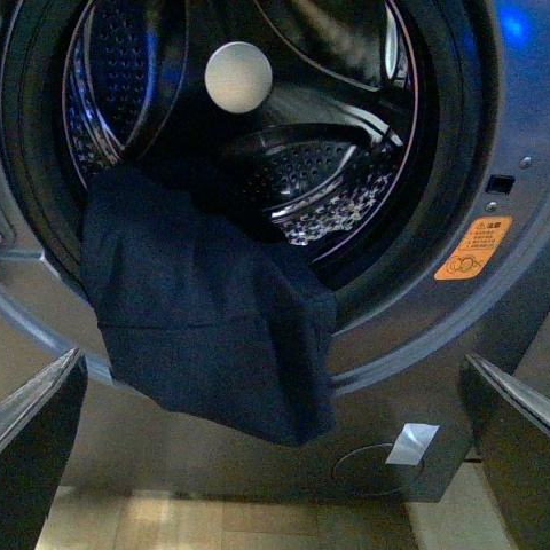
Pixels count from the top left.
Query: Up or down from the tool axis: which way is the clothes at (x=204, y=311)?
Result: down
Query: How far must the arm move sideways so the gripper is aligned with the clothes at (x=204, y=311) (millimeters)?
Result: 30 to the left
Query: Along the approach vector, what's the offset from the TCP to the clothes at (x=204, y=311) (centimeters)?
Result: 27.7
